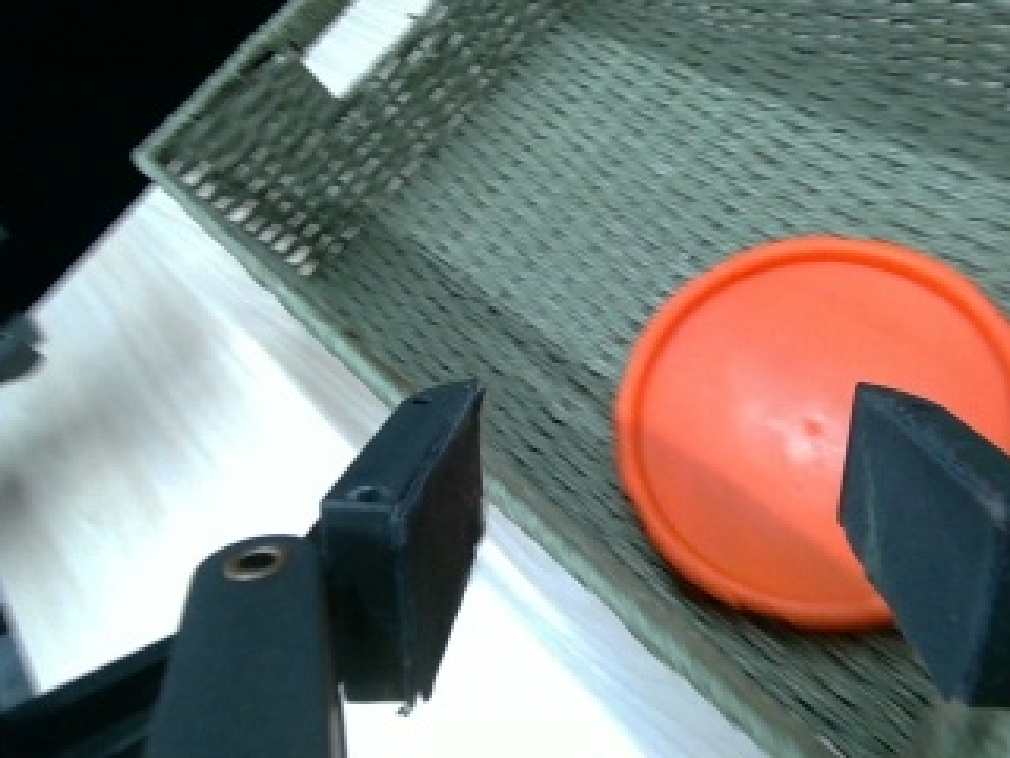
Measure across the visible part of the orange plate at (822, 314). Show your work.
Physical size ~ 15.0 cm
Opposite edges: (677, 567), (962, 276)
Apparent size = sqrt((962 - 677)**2 + (567 - 276)**2) = 407 px
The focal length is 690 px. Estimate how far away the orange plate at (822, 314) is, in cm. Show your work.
Depth = focal length * physical size / apparent size = 690 * 15.0 / 407 = 25.4 cm
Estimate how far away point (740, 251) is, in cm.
31.5
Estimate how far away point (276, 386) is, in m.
0.39
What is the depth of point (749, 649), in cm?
24.4
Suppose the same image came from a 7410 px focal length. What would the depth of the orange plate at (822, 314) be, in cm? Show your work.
Depth = focal length * physical size / apparent size = 7410 * 15.0 / 407 = 273.1 cm
